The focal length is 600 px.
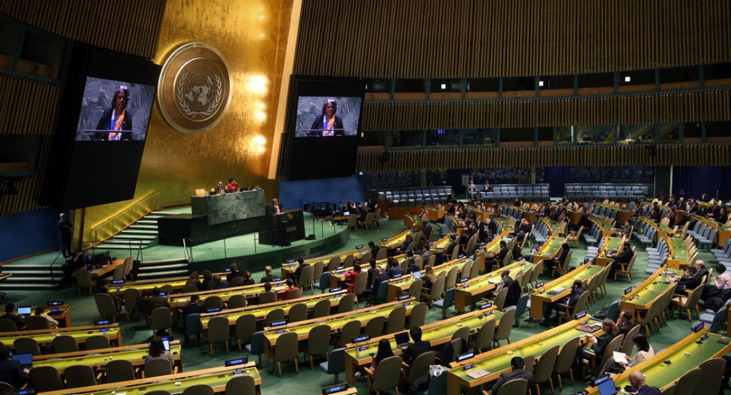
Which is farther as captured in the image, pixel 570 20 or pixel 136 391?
pixel 570 20

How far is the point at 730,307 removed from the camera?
990 centimetres

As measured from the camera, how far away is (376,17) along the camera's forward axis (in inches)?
1034

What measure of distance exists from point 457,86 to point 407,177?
530cm

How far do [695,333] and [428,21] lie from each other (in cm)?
2126

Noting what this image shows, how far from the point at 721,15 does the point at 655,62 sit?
2.97 meters

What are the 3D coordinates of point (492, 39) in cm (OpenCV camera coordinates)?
(592, -737, 2795)

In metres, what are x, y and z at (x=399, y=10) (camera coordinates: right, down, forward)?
(1.52, -8.30, 26.56)

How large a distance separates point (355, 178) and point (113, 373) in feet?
72.7

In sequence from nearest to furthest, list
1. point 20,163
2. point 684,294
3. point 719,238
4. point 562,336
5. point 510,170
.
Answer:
point 562,336, point 684,294, point 20,163, point 719,238, point 510,170

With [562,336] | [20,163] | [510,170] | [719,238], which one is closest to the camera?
[562,336]

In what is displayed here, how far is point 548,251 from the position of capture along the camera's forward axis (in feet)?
52.2

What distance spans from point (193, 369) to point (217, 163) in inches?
569

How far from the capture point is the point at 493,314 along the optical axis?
33.6 feet

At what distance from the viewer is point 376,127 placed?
28.1 meters

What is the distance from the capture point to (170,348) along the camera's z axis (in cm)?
866

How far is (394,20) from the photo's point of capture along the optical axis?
26594 mm

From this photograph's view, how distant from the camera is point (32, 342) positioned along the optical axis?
29.8ft

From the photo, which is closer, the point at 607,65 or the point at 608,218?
the point at 608,218

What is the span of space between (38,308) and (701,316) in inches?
463

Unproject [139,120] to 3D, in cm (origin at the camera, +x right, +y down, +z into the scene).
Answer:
(-669, -229, 1778)

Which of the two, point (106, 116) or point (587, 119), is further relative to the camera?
point (587, 119)

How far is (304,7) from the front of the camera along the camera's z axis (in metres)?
24.1
